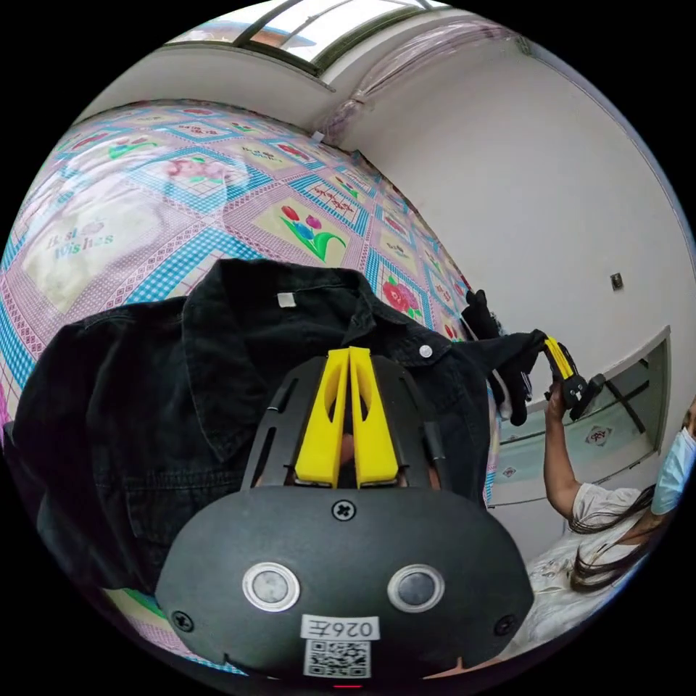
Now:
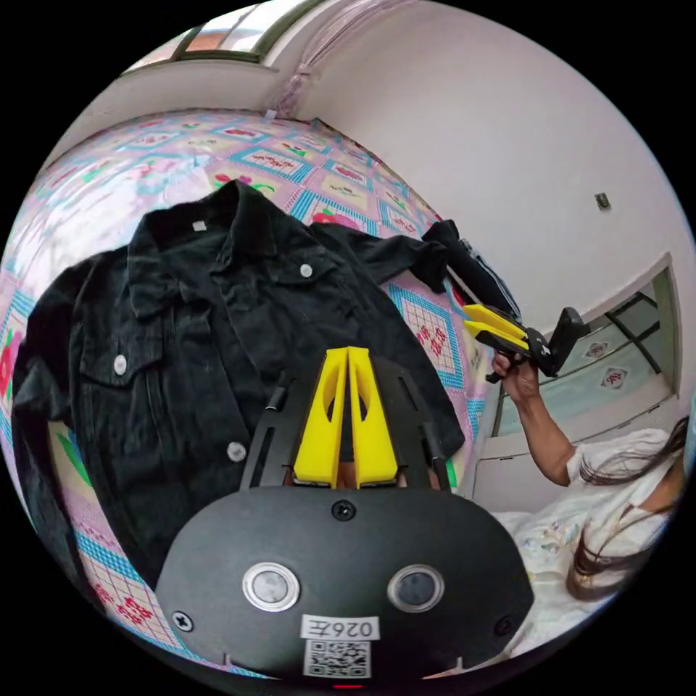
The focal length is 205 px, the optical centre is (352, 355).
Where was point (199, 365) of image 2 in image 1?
hidden
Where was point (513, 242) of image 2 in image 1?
[529, 312]
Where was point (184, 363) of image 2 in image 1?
hidden
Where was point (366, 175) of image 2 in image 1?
[407, 228]
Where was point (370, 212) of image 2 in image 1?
[420, 279]
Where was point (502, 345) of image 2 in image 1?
moved
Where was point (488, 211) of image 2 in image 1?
[511, 280]
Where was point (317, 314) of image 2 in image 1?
hidden
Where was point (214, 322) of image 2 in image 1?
hidden
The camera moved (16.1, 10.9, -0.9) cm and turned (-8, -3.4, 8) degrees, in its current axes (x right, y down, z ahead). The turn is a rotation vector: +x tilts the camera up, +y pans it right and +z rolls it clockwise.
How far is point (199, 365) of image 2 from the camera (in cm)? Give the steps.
Same point in image 1: hidden, so can't triangulate
Estimated depth ~ 18.6 cm
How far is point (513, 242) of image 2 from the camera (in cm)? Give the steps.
Same point in image 1: (529, 312)
Lens distortion: too large to triangulate
Estimated depth ~ 86.1 cm
